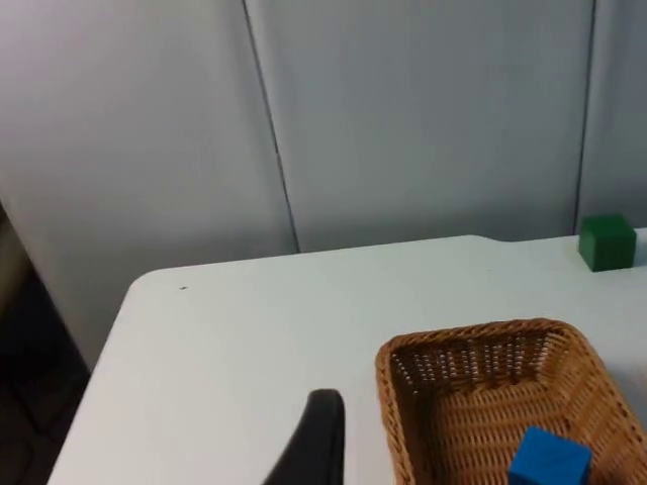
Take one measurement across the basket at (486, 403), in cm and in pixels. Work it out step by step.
Actual size ≈ 20.4 cm
Opposite edges: (380, 402), (626, 402)
Size in pixels = 626 - 380 = 246 px
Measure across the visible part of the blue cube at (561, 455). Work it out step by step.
Actual size ≈ 5.7 cm
Opposite edges: (515, 455), (591, 455)
Size in pixels = 591 - 515 = 76 px
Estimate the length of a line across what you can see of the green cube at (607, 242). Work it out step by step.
Actual size ≈ 7.1 cm
Opposite edges: (605, 214), (609, 270)
Size in pixels = √((609 - 605)² + (270 - 214)²) = 56 px
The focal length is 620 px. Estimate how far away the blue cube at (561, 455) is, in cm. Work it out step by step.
Distance from the camera = focal length × actual size / size in pixels = 620 × 5.7 / 76 = 46.5 cm
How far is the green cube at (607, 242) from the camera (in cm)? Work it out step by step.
Distance from the camera = focal length × actual size / size in pixels = 620 × 7.1 / 56 = 78.6 cm
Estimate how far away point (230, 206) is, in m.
0.931
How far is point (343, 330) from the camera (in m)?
0.748
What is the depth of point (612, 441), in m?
0.515
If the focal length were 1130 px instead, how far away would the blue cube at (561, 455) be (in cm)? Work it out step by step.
Distance from the camera = focal length × actual size / size in pixels = 1130 × 5.7 / 76 = 84.8 cm
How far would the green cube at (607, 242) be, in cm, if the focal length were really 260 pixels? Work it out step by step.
Distance from the camera = focal length × actual size / size in pixels = 260 × 7.1 / 56 = 33.0 cm
